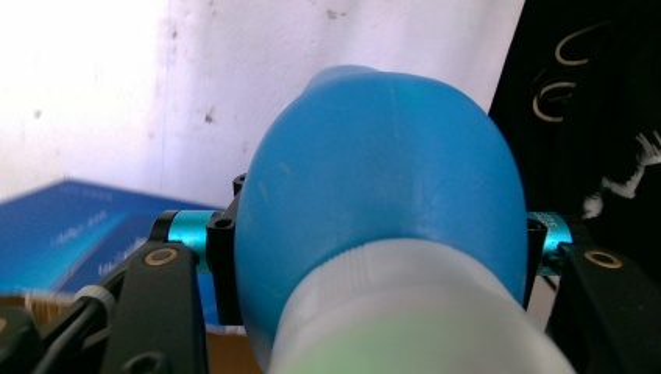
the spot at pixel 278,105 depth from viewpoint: 31.2 cm.
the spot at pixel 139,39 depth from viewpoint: 29.0 cm.
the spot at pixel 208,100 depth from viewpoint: 30.8 cm.
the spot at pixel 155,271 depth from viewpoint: 7.8 cm.
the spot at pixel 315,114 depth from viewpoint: 8.4 cm.
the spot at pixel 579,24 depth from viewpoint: 36.6 cm.
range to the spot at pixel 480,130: 8.7 cm.
